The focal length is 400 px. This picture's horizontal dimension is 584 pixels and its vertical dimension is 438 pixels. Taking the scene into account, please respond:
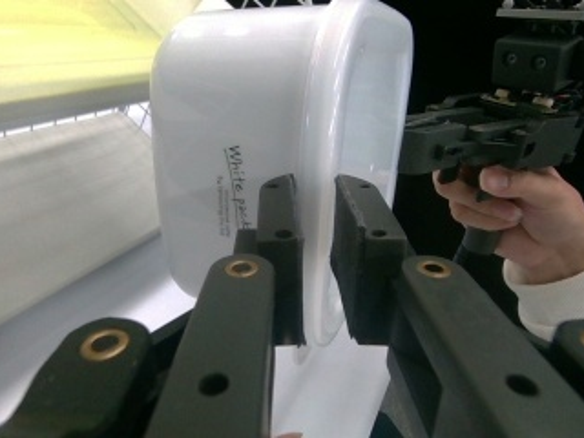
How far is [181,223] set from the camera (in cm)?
16.3

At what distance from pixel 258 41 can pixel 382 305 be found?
0.086m

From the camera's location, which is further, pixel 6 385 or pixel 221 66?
pixel 6 385

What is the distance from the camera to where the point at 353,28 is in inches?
4.30

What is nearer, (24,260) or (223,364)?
(223,364)

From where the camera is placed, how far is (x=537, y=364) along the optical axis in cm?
5.2

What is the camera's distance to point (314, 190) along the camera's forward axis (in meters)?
0.114

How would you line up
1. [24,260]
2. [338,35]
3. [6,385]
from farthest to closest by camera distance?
1. [24,260]
2. [6,385]
3. [338,35]

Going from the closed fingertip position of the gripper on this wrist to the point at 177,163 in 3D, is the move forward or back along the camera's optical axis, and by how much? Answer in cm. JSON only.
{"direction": "forward", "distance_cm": 3.5}

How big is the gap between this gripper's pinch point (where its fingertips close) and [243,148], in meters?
0.044

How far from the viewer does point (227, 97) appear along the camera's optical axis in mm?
127

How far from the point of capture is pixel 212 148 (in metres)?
0.139

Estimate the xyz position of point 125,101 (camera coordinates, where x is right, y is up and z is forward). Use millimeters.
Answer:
(-90, 63, 212)

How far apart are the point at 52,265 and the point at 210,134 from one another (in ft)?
0.826

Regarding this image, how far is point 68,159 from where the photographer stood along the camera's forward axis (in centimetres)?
38.5

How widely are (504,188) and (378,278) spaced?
185 mm

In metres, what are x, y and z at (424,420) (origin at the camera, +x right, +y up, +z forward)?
(0.023, -0.035, 0.068)

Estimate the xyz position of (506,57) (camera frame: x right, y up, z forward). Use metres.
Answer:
(0.139, 0.105, 0.256)

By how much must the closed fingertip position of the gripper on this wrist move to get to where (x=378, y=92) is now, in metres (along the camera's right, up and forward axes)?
(0.030, 0.064, 0.062)

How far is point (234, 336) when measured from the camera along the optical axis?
0.188ft

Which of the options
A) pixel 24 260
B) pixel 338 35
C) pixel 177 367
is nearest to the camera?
pixel 177 367

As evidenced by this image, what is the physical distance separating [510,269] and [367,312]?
29.3 cm

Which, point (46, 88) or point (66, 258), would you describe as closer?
point (46, 88)

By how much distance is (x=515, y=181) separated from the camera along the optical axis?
233mm

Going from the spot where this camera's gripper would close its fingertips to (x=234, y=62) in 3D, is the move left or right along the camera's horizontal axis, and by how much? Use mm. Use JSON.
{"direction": "left", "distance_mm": 27}

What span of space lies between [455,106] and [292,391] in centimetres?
28.5

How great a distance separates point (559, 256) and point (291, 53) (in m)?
0.282
